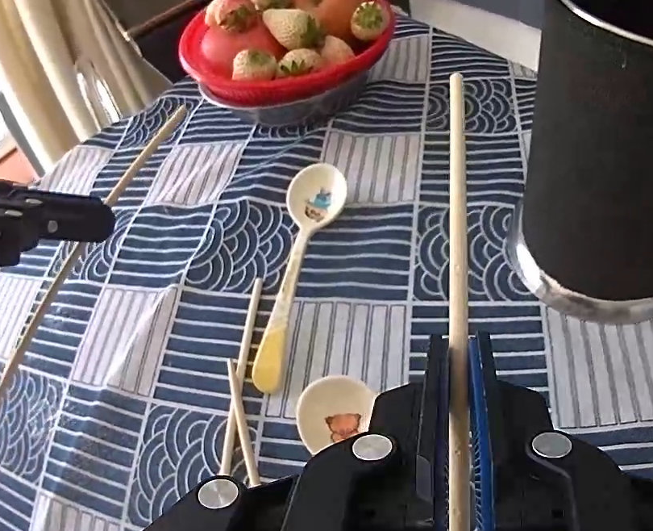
distance point (290, 102) to point (393, 444) (mm): 307
viewer distance to point (505, 283) (mm): 270
point (393, 444) camera distance (mm): 81
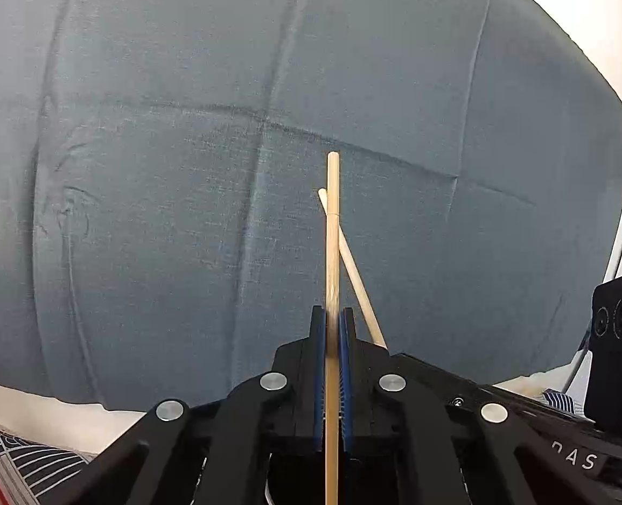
distance point (538, 81) to point (544, 208) (mm): 182
viewer distance to point (337, 86) (mm): 257
point (544, 208) camera distance (mm): 388
